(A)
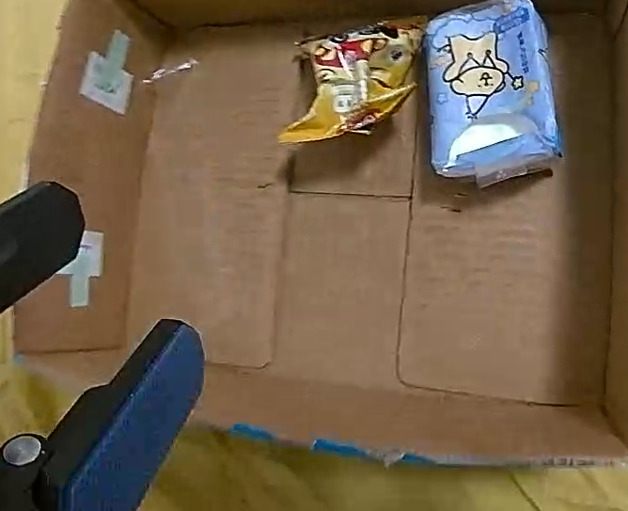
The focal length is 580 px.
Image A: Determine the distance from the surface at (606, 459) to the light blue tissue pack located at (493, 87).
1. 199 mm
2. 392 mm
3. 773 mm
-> 1
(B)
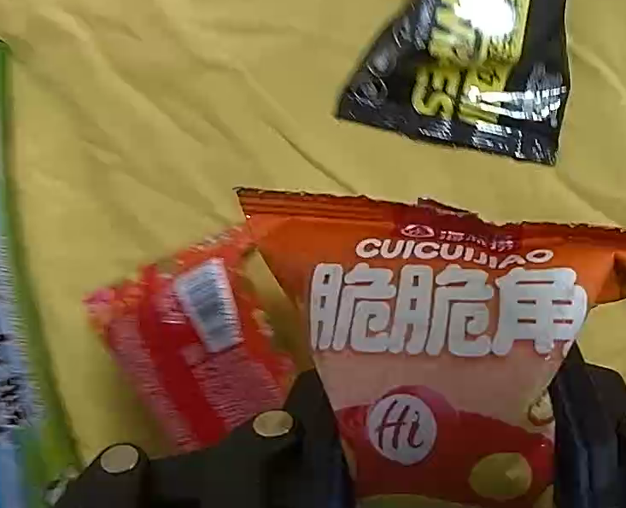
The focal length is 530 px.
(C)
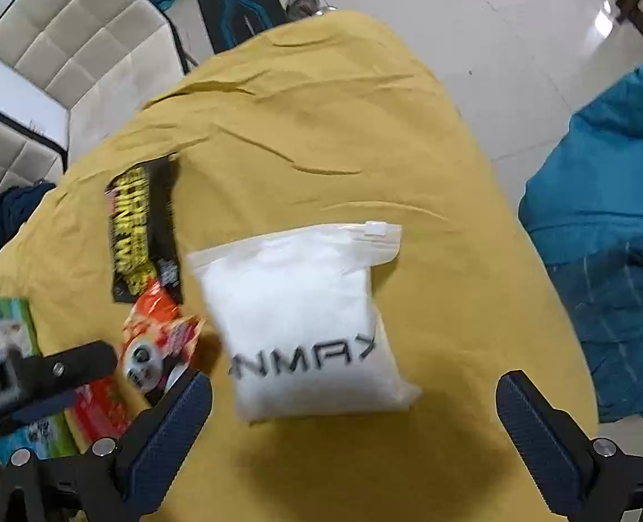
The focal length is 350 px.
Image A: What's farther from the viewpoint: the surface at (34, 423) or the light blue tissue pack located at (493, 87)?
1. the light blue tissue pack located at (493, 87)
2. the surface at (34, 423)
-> 2
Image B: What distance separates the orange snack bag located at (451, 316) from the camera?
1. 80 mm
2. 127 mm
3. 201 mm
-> 1
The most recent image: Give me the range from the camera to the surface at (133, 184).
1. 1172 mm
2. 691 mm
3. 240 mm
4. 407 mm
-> 3
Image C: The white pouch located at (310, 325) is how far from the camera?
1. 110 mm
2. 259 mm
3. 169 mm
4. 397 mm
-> 3
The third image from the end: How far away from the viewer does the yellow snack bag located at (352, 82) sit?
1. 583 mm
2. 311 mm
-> 2
